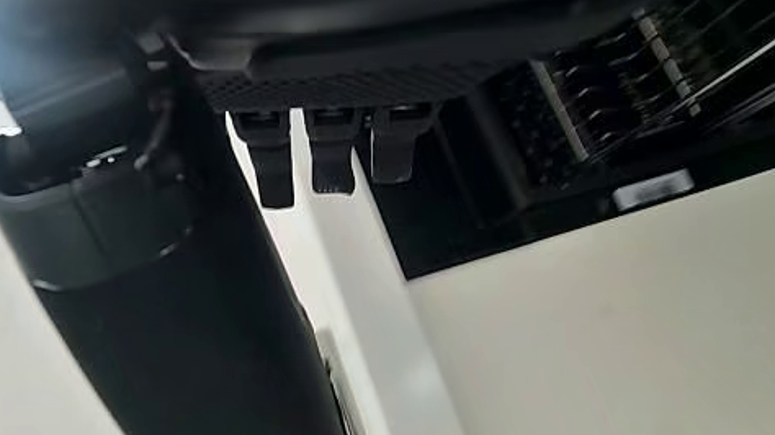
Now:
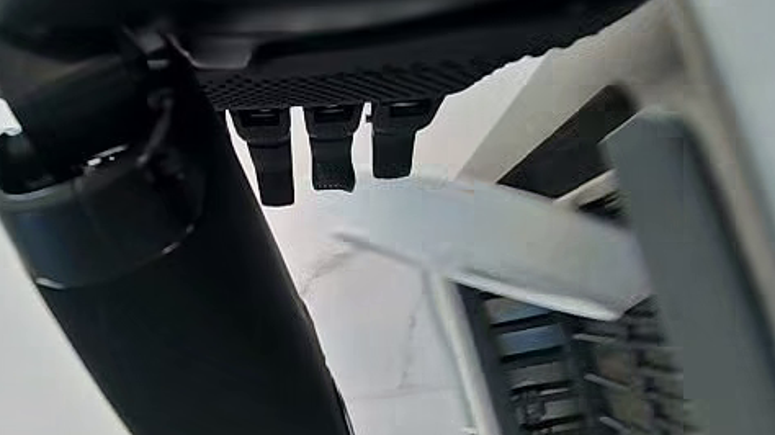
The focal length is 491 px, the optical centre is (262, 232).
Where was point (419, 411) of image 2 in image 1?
out of view
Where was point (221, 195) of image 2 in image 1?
on the gripper
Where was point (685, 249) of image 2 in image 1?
hidden
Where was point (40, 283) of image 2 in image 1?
on the gripper
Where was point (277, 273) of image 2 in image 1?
on the gripper
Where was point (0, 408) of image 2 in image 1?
out of view
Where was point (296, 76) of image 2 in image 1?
on the gripper
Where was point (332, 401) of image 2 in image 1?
on the gripper
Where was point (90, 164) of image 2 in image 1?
on the gripper
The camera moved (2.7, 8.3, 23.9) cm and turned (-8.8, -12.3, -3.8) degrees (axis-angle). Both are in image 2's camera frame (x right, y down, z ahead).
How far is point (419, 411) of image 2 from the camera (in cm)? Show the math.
Same point in image 1: out of view, so can't triangulate
Depth by eye ≈ 54.7 cm
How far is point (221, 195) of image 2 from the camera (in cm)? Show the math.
Same point in image 1: it moves with the camera, so can't triangulate
Depth by eye ≈ 6.8 cm
